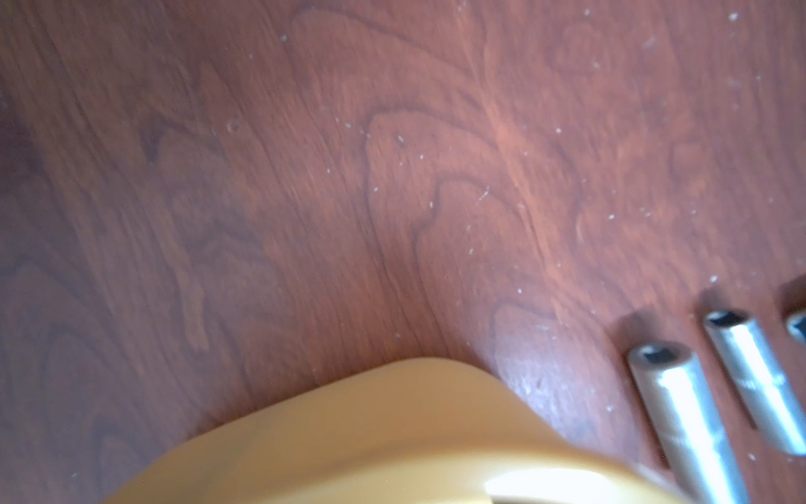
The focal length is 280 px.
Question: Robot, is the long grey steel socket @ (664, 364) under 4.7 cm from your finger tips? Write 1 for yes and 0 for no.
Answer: 0

